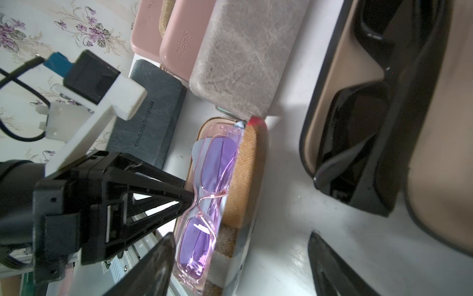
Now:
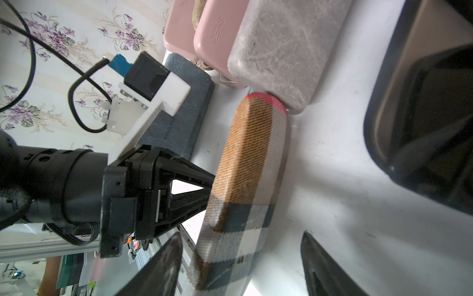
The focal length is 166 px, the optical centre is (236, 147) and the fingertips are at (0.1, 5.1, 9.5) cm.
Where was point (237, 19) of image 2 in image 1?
[201, 34]
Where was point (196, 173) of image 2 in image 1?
[156, 183]
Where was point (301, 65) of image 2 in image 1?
[257, 85]
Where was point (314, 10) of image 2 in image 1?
[265, 37]
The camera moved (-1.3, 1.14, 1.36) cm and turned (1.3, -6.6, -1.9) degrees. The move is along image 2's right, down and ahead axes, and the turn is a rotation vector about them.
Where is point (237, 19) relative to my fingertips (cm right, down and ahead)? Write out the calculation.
In image 1: (201, 34)
Lens distortion: small
With the camera's turn undone = (201, 34) rotated by (-1.3, 6.6, 1.9) degrees = (225, 40)
Parallax in y = 40 - 19 = 21 px
Pixels from centre = 40 - 147 = -107 px
Depth = (focal length × move down - pixels from centre × move ahead) / parallax = (166 × 1.14 - (-107) × 1.36) / 21 = (189.24 - (-145.52)) / 21 = 334.76 / 21 = 15.9 cm
Right of the camera ≈ 0.1 cm
Down from the camera ≈ -11.4 cm
Offset = (right, down, depth) - fingertips = (0.1, -11.4, 15.9) - (0.1, 5.1, 9.5) = (0.0, -16.5, 6.4) cm
If I closed now, would that point be between the fingertips? no
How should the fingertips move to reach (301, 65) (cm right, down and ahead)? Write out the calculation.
In image 1: (257, 85)
Lens distortion: small
With the camera's turn undone = (257, 85) rotated by (-1.3, 6.6, 1.9) degrees = (279, 89)
Parallax in y = 89 - 65 = 24 px
Pixels from centre = 89 - 147 = -58 px
Depth = (focal length × move down - pixels from centre × move ahead) / parallax = (166 × 1.14 - (-58) × 1.36) / 24 = (189.24 - (-78.88)) / 24 = 268.12 / 24 = 11.2 cm
Right of the camera ≈ 4.4 cm
Down from the camera ≈ -5.1 cm
Offset = (right, down, depth) - fingertips = (4.4, -5.1, 11.2) - (0.1, 5.1, 9.5) = (4.3, -10.2, 1.7) cm
If I closed now, would that point be between the fingertips? no
